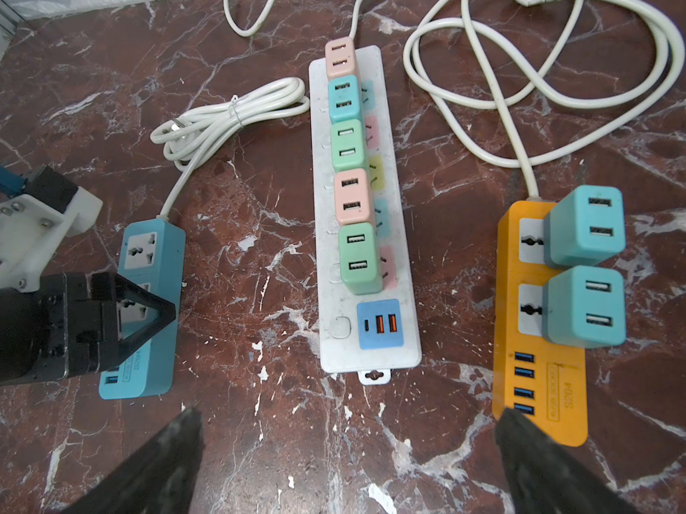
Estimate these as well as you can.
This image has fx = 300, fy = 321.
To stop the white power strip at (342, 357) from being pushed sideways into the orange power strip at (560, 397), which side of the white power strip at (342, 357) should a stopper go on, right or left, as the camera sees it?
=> right
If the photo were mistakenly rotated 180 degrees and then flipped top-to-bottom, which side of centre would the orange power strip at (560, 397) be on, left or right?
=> left
